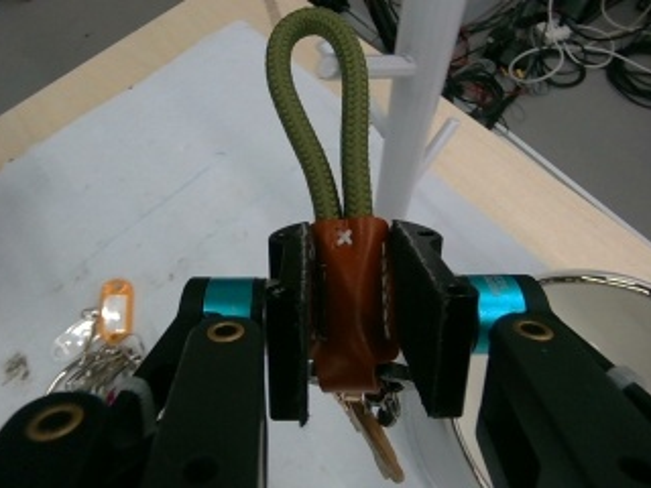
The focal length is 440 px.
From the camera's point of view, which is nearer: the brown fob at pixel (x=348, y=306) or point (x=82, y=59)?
the brown fob at pixel (x=348, y=306)
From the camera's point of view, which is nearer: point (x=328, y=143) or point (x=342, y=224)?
point (x=342, y=224)
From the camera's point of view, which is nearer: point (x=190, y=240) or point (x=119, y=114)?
point (x=190, y=240)
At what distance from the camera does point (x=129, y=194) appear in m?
About 0.367 m.
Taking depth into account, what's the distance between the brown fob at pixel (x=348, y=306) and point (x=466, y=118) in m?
About 0.355 m apart.
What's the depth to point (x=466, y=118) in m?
The camera is 0.406 m from point (x=466, y=118).
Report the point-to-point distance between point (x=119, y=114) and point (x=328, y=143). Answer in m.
Straight line: 0.201 m.
